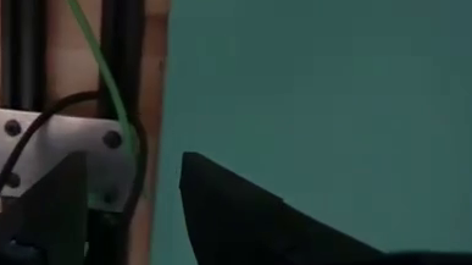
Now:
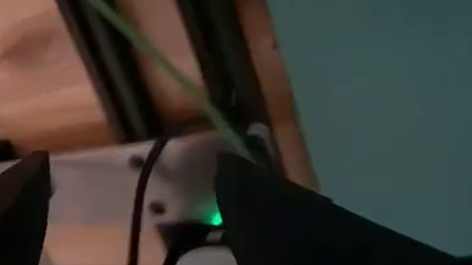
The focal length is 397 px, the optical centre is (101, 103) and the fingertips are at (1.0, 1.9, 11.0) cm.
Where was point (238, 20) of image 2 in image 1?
[141, 35]
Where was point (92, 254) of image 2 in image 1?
out of view
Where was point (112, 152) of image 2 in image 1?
out of view
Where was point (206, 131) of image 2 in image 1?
[94, 118]
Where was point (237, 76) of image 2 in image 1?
[127, 78]
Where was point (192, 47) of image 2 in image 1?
[100, 41]
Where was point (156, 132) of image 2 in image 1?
[39, 109]
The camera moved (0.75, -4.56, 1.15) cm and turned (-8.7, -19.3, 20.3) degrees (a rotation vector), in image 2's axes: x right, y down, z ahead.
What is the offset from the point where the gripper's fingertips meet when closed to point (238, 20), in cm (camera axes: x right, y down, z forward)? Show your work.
In image 1: (141, 35)
Lens distortion: small
With the camera's turn undone = (141, 35) rotated by (8.7, 19.3, -20.3) degrees = (246, -74)
Disparity in y = -74 - 20 = -94 px
Pixels from centre = -74 - 103 = -177 px
Depth = (focal length * move down - pixels from centre * move ahead) / disparity = (397 * (-4.56) - (-177) * 1.15) / (-94) = (-1810.32 - (-203.55)) / (-94) = -1606.77 / (-94) = 17.1 cm
Right of the camera = (x - centre x) * depth / focal length = (238 - 101) * 17.1 / 397 = 5.9 cm
Down from the camera = (y - centre y) * depth / focal length = (20 - 103) * 17.1 / 397 = -3.6 cm
From the fingertips = (right, down, depth) - fingertips = (5.9, -3.6, 17.1) - (1.0, 1.9, 11.0) = (4.9, -5.5, 6.1) cm
Between the fingers? no
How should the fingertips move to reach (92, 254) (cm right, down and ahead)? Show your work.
In image 1: out of view, so can't triangulate
Depth by eye ~ 29.4 cm
Right of the camera = (x - centre x) * depth / focal length = (92 - 101) * 29.4 / 397 = -0.7 cm
Down from the camera = (y - centre y) * depth / focal length = (254 - 103) * 29.4 / 397 = 11.2 cm
From the fingertips = (right, down, depth) - fingertips = (-0.7, 11.2, 29.4) - (1.0, 1.9, 11.0) = (-1.7, 9.3, 18.4) cm
Between the fingers? no
